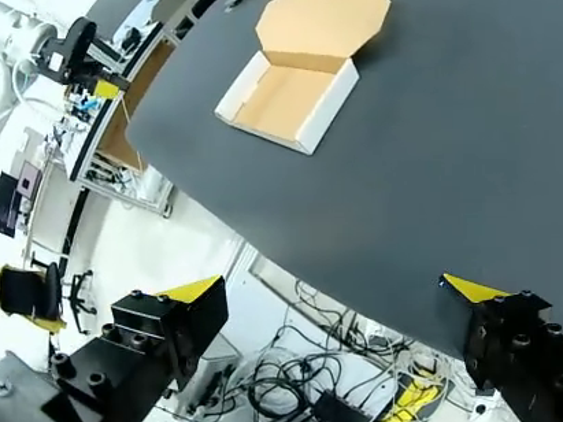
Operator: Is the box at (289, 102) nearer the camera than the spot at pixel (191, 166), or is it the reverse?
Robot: The box at (289, 102).
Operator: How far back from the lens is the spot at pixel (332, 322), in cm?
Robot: Approx. 103 centimeters.
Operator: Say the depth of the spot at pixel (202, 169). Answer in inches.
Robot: Approx. 20 inches.
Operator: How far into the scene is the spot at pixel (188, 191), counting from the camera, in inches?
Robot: Approx. 20 inches.
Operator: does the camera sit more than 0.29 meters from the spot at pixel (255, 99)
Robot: Yes.
